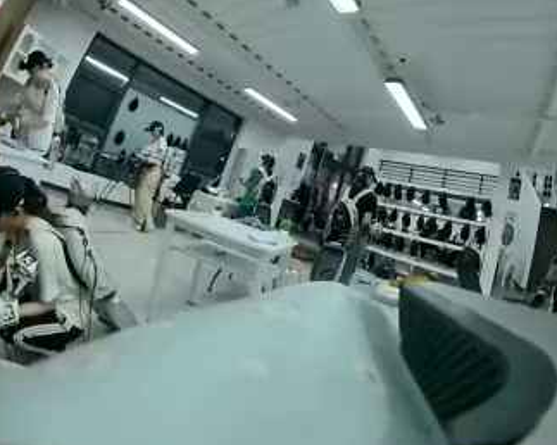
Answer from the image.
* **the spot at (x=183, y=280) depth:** 2.8 m
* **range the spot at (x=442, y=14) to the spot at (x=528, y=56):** 0.9 m
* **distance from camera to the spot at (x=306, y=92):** 4.1 m
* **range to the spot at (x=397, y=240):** 3.9 m
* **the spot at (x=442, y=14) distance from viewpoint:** 1.4 m
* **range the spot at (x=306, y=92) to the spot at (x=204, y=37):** 1.9 m
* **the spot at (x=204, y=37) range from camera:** 3.0 m
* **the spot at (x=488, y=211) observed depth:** 3.0 m
